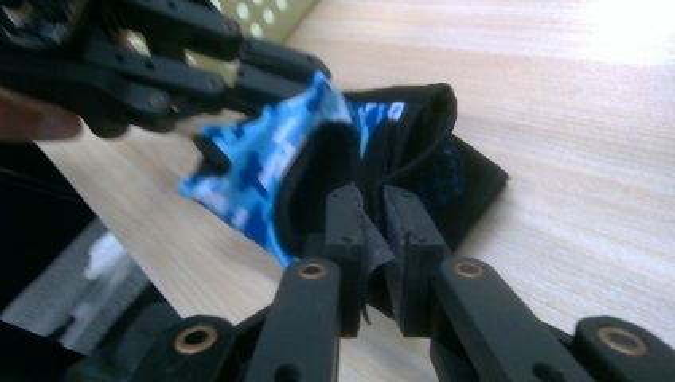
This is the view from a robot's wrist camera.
Operator: Along the viewing direction, how far away is the spot at (113, 101) in millimetres?
Robot: 127
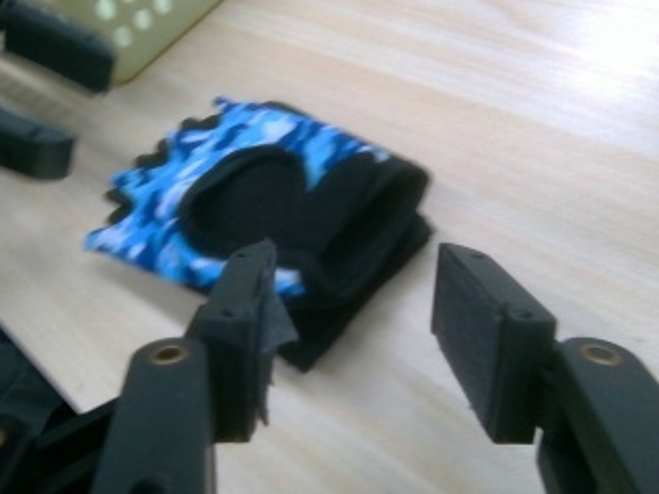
Operator: Along the viewing direction, how far away is the spot at (351, 138) in millimetres?
Robot: 165
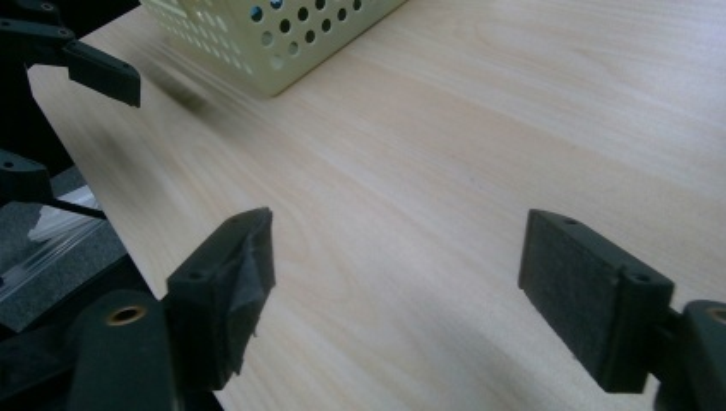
Operator: Along the viewing direction, how far away is the spot at (363, 91) in millimetres?
Robot: 239
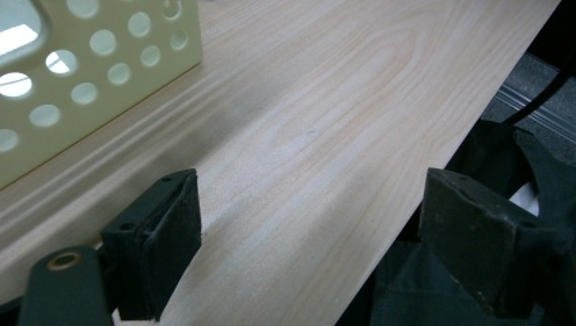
Operator: Along the viewing direction, how far away is the spot at (186, 44) in millimetres?
Robot: 135
